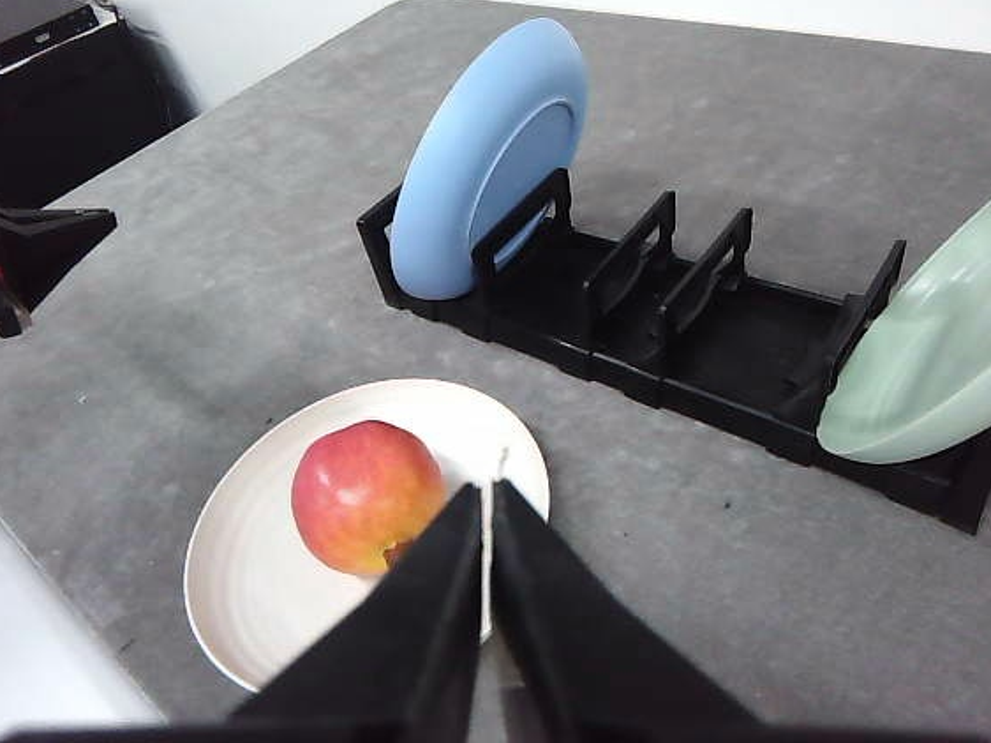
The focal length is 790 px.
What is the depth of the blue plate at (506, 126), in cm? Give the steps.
Actual size ≈ 18.1 cm
Edge pixels: (395, 272), (575, 43)
Size in the image = √((575 - 395)² + (272 - 43)²) = 291 px
Distance = focal length · actual size / size in the image = 790 · 18.1 / 291 = 49.1 cm
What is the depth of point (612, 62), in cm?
82.7
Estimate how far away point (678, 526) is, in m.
0.416
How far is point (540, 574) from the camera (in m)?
0.092
